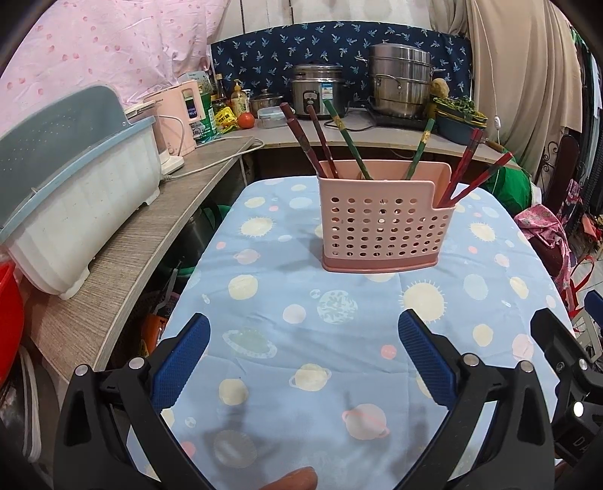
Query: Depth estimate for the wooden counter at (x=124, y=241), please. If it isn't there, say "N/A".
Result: about 332 mm
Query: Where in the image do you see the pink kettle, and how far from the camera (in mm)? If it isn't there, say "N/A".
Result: (x=177, y=113), 567 mm
